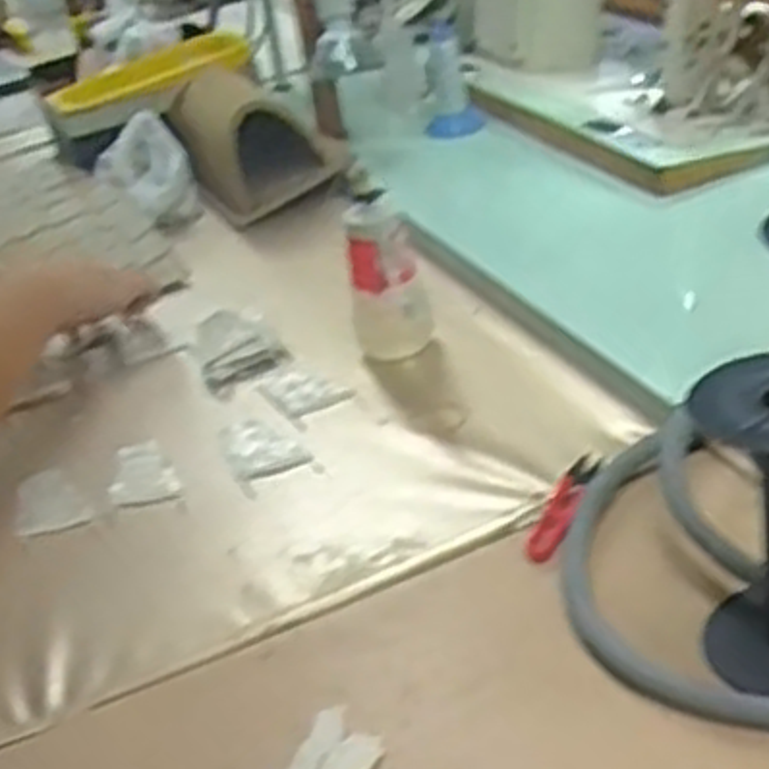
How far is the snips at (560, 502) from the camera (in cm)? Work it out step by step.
Edge pixels: (591, 454), (531, 563)
True size ≈ 8.2 cm
Size in pixels = √((591 − 531)² + (563 − 454)²) = 124 px
Focal length ≈ 1200 px
Distance from the camera = focal length × true size / size in pixels = 1200 × 8.2 / 124 = 79.4 cm
